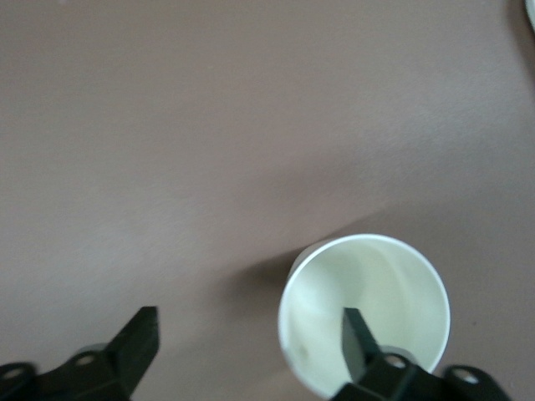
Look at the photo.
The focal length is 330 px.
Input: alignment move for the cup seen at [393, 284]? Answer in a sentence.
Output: In the wrist camera view, aligning the jaws with the cup seen at [393, 284] takes a move of 83 millimetres to the right and 13 millimetres up.
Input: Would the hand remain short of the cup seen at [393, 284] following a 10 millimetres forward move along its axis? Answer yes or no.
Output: Yes.
